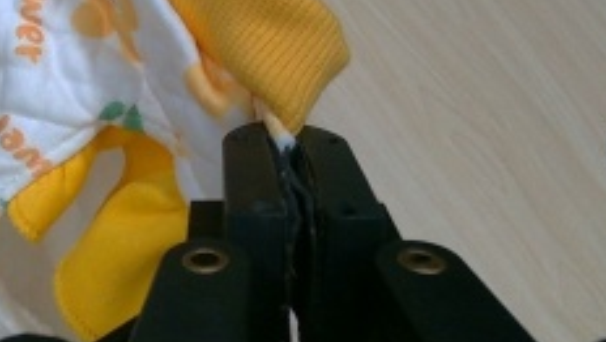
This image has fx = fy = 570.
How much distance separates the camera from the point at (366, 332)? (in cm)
About 8.0cm from the camera.
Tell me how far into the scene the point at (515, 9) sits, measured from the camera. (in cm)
Estimated at 32.5cm.
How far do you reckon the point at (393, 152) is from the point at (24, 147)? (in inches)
I'd say 7.5in.
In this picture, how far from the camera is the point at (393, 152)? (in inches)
Depth: 10.7in.
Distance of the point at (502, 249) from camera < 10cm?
Nope
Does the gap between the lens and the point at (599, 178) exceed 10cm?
Yep
